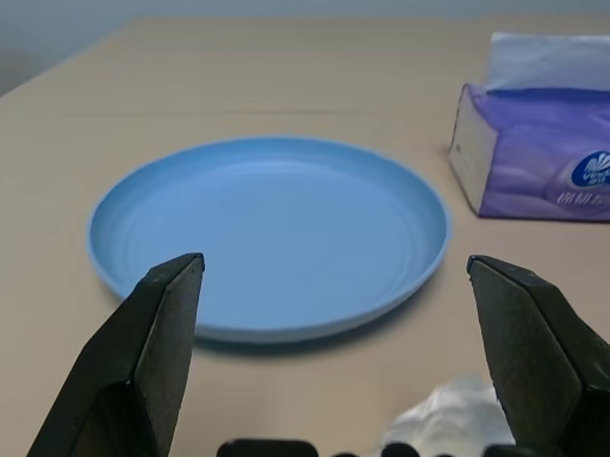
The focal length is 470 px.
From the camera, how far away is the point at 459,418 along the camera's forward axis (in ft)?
0.45

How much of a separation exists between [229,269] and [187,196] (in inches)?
3.08

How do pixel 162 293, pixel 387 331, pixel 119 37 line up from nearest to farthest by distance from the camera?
pixel 162 293
pixel 387 331
pixel 119 37

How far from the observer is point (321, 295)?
8.39 inches

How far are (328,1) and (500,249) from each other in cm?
105.5

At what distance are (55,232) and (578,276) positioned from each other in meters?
0.28

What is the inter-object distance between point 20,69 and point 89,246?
1.40 metres

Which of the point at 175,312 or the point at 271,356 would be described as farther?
the point at 271,356

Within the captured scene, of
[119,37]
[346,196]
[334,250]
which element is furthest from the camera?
[119,37]

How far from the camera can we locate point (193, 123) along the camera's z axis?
1.400 feet

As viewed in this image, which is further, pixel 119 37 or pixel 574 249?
pixel 119 37

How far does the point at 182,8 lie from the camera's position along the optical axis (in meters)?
1.17

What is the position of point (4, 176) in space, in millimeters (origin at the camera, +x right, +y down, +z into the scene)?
(-218, -38, 332)

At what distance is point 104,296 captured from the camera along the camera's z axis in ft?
0.72

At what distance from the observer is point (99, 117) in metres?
0.44

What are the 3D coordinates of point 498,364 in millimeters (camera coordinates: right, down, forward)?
(42, 30, 103)

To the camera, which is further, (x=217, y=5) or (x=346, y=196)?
(x=217, y=5)

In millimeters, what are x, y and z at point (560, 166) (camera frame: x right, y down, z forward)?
(140, -34, 259)

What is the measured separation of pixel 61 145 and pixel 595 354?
0.40 m

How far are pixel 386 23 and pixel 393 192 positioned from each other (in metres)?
0.73

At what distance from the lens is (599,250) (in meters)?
0.26

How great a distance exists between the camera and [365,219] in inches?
10.54

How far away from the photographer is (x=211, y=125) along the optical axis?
421mm
